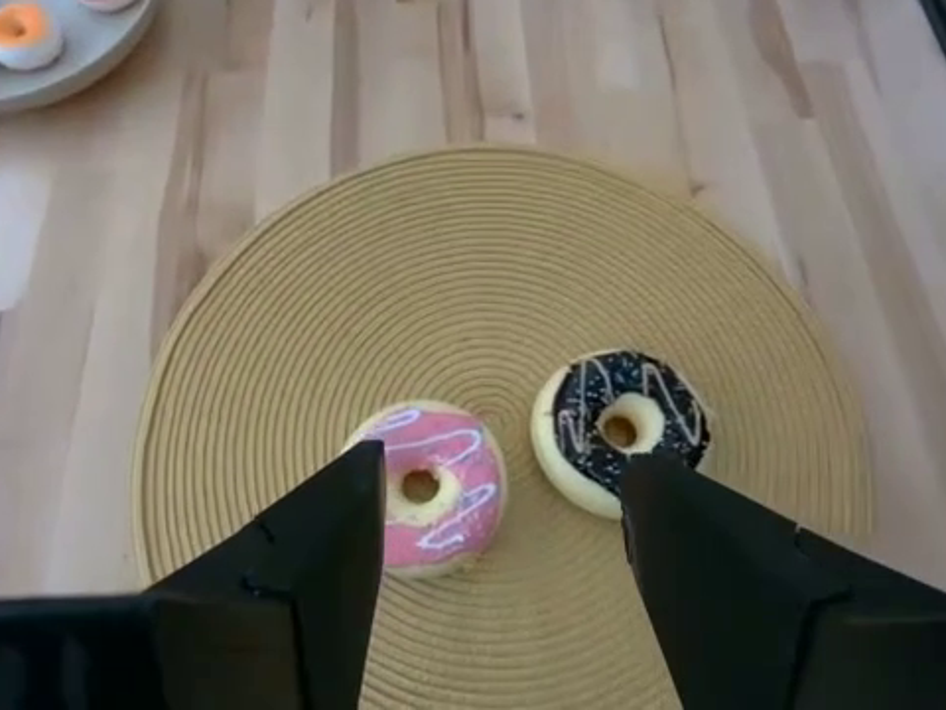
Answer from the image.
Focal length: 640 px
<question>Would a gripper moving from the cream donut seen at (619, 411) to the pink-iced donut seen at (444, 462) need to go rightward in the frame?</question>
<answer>No</answer>
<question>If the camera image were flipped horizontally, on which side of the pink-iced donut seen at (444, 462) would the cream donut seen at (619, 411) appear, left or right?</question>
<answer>Left</answer>
